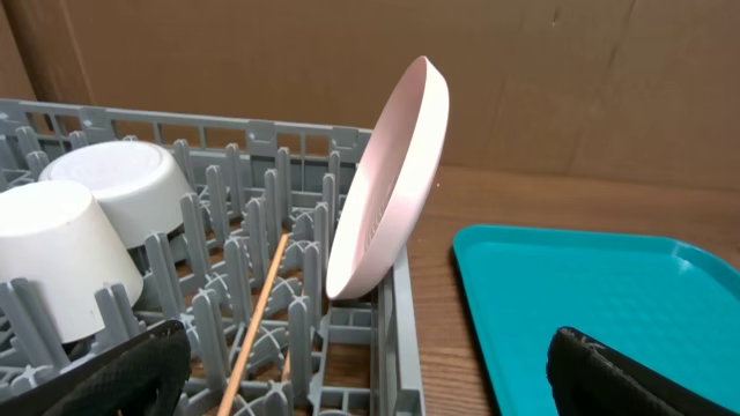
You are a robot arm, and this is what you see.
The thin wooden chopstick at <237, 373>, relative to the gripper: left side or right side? left
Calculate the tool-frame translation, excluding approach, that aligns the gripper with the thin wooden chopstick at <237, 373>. left: 8.1 cm / down: 11.8 cm
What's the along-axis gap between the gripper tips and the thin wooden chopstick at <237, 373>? 8.9 cm
